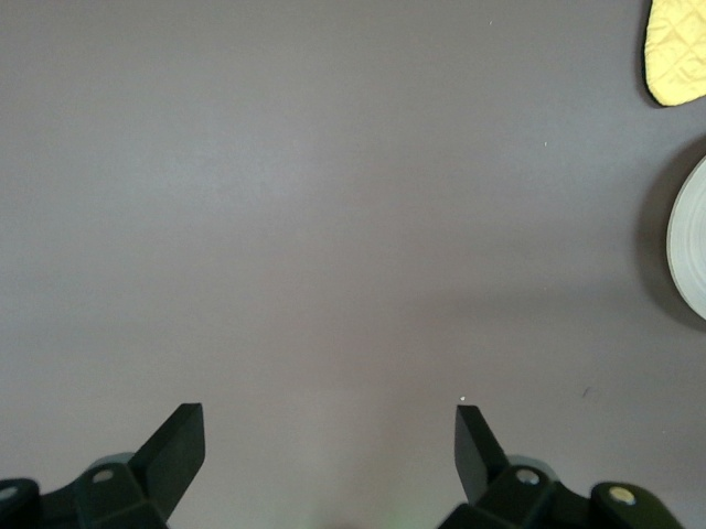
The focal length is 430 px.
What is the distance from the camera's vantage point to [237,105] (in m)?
0.603

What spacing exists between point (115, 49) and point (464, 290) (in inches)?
23.90

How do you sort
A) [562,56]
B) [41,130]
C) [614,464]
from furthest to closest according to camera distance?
1. [614,464]
2. [41,130]
3. [562,56]

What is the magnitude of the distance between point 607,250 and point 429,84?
35.1cm

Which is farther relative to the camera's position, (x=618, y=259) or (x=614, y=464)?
(x=614, y=464)

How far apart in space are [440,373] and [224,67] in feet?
1.791

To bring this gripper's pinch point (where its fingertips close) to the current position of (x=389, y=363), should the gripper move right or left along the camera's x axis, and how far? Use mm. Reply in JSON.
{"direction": "right", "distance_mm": 62}

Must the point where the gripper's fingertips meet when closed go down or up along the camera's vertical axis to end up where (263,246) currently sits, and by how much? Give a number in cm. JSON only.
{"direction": "up", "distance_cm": 9.6}

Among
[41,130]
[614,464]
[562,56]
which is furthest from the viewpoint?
[614,464]

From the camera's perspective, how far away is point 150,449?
118 mm

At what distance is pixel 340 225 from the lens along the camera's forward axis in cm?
62.4

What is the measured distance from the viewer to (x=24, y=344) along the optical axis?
2.200ft

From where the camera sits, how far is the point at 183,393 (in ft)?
2.215

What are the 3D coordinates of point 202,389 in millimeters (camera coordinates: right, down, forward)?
(-243, 190, 673)

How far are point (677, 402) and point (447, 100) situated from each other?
0.577 metres

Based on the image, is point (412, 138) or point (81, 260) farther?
point (81, 260)

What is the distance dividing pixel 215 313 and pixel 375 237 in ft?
0.885

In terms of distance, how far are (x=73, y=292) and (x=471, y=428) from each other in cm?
70.5

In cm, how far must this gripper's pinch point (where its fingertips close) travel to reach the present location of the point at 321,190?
48.8

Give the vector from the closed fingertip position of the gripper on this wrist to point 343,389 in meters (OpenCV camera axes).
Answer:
(-0.010, 0.125, 0.501)

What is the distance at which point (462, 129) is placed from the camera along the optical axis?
0.598 meters

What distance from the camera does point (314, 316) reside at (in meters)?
0.648

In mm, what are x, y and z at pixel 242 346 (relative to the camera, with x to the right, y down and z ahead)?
(-176, 120, 659)

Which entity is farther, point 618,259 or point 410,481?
point 410,481

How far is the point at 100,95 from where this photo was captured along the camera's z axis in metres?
0.606

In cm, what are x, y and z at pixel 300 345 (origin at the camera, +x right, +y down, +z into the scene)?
(-8.6, 11.7, 65.6)

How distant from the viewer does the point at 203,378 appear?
670mm
